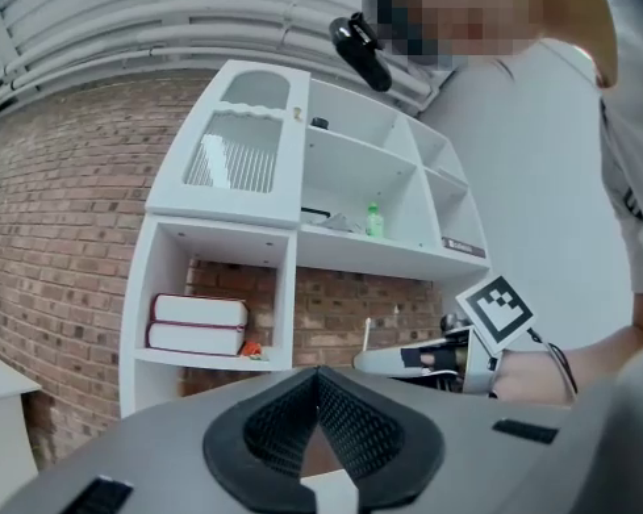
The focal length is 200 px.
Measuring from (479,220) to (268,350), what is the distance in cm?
85.4

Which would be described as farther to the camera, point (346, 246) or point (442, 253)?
point (442, 253)

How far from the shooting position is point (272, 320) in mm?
604

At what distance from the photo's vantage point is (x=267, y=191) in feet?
1.245

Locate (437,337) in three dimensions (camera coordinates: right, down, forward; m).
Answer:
(0.531, 0.359, 0.792)

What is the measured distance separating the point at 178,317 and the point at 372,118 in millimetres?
952

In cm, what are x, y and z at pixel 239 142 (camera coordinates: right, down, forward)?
(-18.4, -26.6, 40.5)

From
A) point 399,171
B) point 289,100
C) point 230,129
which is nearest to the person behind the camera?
point 230,129

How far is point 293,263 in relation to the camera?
36.3 centimetres

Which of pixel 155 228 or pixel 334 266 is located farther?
pixel 334 266

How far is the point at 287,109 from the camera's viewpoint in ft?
1.547

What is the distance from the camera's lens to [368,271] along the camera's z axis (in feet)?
2.172

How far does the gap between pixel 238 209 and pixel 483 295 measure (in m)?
0.378

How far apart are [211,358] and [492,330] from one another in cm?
38.2

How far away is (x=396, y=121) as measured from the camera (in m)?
0.742

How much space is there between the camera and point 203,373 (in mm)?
484

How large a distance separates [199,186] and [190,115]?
0.239 meters

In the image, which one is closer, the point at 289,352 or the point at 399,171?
the point at 289,352

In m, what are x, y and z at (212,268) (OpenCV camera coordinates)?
(-0.354, 0.035, 0.591)

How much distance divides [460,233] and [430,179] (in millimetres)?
256

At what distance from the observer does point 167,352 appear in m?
0.258

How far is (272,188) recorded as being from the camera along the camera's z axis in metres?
0.380

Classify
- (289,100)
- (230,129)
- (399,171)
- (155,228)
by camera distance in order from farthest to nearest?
(399,171)
(289,100)
(230,129)
(155,228)
